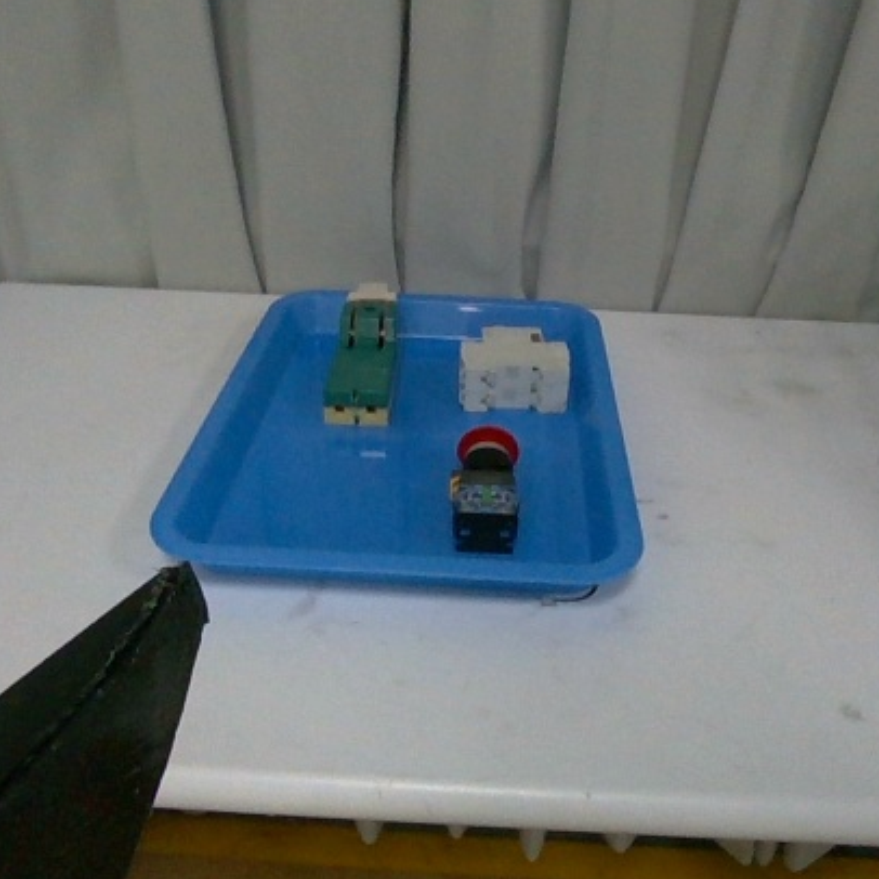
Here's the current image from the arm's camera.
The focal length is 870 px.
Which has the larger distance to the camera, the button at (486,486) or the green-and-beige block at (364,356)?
the green-and-beige block
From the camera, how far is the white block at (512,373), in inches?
23.4 inches
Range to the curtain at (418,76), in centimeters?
63.5 centimeters
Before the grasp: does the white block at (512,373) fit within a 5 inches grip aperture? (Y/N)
Y
